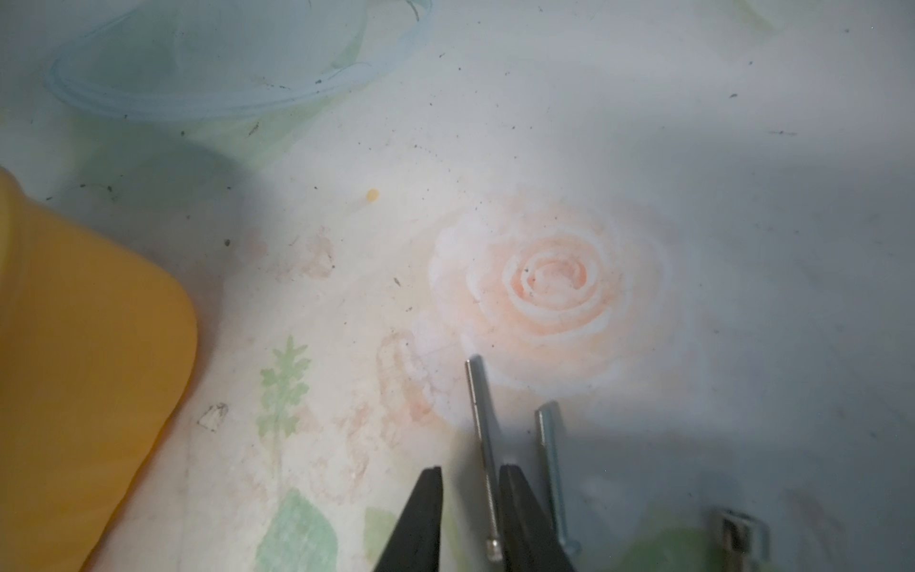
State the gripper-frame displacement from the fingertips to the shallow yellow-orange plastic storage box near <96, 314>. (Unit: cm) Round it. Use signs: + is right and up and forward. (-11, 4, 2)
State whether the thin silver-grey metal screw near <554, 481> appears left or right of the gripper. right
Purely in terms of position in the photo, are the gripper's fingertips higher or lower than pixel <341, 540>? higher
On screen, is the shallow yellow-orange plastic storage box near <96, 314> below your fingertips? no
